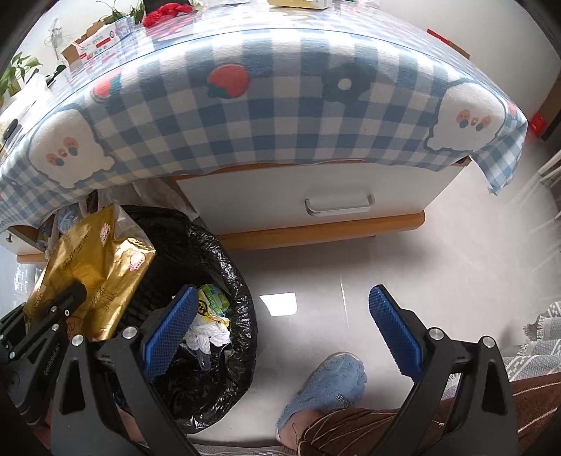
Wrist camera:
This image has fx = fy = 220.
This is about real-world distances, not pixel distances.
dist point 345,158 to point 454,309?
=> 61.2 cm
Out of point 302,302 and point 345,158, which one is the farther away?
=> point 302,302
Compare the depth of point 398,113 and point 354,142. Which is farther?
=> point 354,142
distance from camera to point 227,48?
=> 7.8 cm
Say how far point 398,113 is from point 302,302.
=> 43.1 cm
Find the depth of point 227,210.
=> 28.5 cm
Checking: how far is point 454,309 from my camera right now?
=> 45.8 cm
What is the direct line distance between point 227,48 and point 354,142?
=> 10.9 cm
